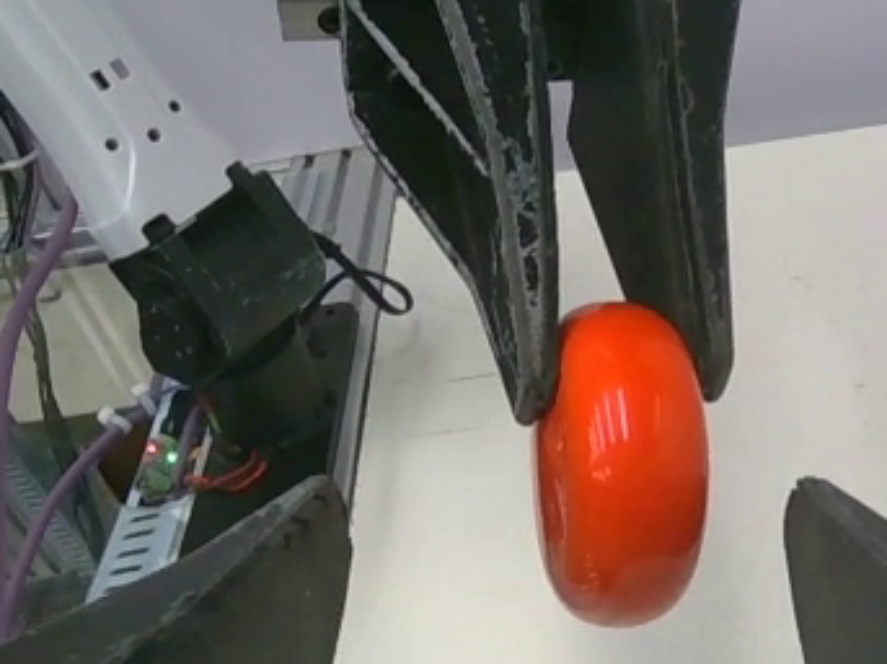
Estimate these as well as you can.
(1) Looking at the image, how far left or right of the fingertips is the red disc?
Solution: right 7 millimeters
